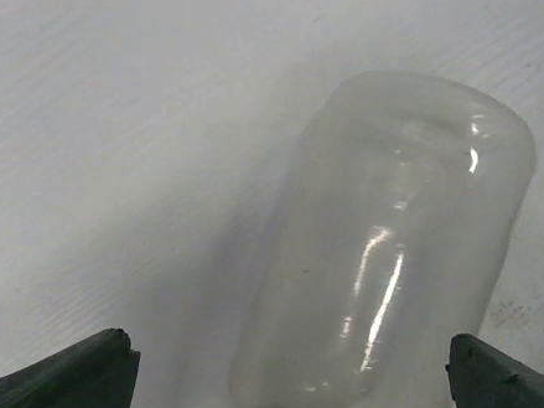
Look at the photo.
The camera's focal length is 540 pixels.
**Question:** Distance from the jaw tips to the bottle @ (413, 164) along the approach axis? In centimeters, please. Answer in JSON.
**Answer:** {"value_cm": 9.1}

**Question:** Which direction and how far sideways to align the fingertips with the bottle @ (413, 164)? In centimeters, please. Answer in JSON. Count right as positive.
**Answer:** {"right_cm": 4.7}

